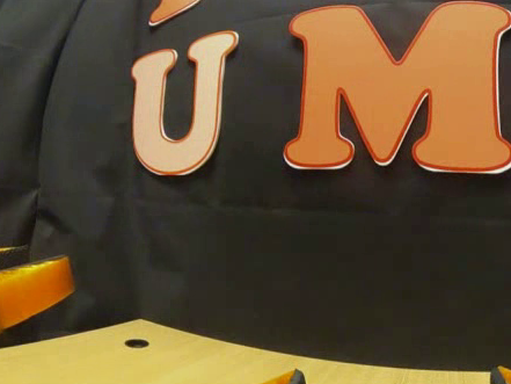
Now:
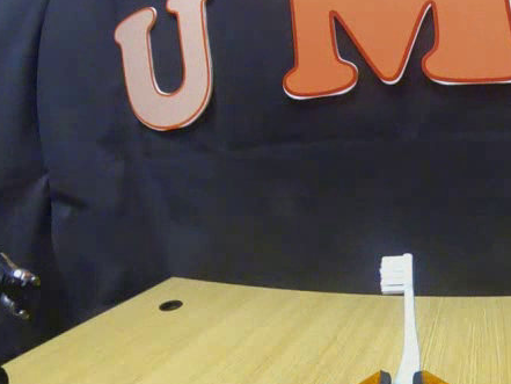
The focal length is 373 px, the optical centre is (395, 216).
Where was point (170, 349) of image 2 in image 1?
[133, 381]
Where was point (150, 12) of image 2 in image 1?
[170, 54]
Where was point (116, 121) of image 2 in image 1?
[115, 155]
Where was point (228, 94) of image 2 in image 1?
[230, 151]
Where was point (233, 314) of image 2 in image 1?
[198, 363]
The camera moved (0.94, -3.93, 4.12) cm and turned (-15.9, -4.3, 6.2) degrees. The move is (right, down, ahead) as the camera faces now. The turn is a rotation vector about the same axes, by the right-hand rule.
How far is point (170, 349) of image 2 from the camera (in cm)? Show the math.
Same point in image 1: (133, 381)
Lens distortion: too large to triangulate
Depth ~ 53.2 cm
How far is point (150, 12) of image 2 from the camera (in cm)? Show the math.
Same point in image 1: (170, 54)
Lens distortion: too large to triangulate
Depth ~ 51.8 cm
